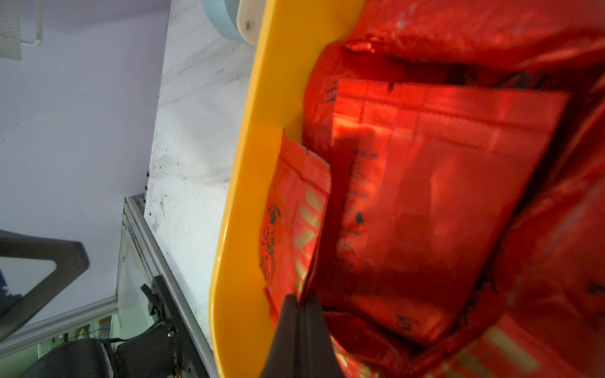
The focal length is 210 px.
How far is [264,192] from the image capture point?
11.3 centimetres

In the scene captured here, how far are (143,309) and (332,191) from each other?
0.507m

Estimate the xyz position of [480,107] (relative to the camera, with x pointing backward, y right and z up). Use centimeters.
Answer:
(-5.6, 4.8, 1.9)

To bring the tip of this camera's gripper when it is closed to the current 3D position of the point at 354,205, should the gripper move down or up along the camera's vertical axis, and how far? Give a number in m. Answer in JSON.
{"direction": "up", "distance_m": 0.043}

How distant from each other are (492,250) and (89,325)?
2.784 feet

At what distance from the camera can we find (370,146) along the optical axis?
72 mm

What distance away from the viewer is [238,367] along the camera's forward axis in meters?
0.118

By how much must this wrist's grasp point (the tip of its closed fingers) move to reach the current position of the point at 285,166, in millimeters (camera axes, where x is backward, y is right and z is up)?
(-5, -7, 59)

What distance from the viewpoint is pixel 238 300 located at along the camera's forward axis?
0.415 ft

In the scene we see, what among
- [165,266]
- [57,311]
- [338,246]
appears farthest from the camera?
[57,311]

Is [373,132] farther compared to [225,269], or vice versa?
[225,269]

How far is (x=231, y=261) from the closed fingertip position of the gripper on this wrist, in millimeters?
45

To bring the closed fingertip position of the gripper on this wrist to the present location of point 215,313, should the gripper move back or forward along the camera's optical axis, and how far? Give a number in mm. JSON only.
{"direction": "forward", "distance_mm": 25}

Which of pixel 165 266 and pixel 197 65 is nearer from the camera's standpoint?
pixel 197 65

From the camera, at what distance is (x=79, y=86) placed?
341 mm

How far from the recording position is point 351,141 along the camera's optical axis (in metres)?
0.075

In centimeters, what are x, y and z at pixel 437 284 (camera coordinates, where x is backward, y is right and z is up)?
(-7.1, 4.7, -3.1)

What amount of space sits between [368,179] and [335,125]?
21mm

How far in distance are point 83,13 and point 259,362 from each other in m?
0.479

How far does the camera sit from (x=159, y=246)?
0.360 meters

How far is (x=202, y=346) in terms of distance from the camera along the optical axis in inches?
10.65

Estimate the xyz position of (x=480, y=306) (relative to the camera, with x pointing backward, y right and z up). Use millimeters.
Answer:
(-64, 55, -34)

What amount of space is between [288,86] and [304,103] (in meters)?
0.010

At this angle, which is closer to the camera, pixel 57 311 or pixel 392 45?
pixel 392 45

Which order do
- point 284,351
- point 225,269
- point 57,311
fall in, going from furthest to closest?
point 57,311
point 225,269
point 284,351

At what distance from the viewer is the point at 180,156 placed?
0.293 metres

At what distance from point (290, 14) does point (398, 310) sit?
0.119 m
